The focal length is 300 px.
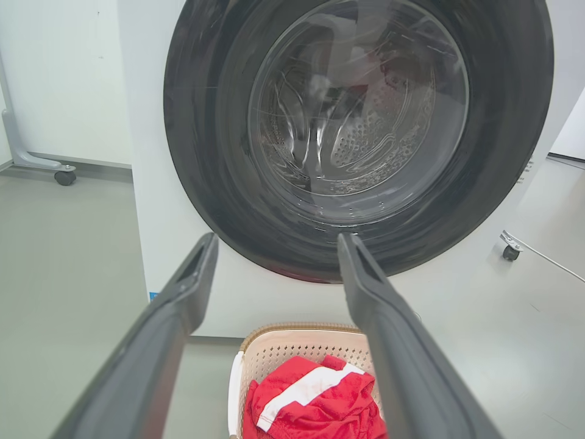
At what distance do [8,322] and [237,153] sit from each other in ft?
1.903

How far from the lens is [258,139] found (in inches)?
15.92

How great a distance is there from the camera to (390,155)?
46.9 cm

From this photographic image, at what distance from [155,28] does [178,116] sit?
91 millimetres

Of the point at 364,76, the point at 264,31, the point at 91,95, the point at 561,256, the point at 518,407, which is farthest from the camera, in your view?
the point at 561,256

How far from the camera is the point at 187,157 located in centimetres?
37.0

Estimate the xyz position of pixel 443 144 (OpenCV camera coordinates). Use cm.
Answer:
(21.9, -10.9, 44.2)

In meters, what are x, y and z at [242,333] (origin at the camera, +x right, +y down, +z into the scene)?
(-0.096, 0.222, 0.564)

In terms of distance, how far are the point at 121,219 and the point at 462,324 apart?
1049 mm

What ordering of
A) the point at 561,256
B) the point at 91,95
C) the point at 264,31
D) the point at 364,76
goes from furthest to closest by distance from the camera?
the point at 561,256 → the point at 91,95 → the point at 364,76 → the point at 264,31

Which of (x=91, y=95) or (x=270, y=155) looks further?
(x=91, y=95)

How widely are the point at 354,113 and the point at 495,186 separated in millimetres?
227

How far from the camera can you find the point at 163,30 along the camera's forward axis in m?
0.309

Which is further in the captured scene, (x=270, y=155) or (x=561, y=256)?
(x=561, y=256)

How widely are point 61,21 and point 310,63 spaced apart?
0.905 meters

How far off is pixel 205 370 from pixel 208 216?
32.3 centimetres

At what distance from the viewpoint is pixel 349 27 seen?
348mm

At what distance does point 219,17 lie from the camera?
298 mm

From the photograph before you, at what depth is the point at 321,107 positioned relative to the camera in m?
0.421

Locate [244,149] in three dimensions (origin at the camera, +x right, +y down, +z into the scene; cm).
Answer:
(-6.4, -9.4, 39.6)

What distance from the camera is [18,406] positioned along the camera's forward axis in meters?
0.411

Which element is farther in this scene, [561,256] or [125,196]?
[561,256]

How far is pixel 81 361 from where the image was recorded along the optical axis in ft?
1.635
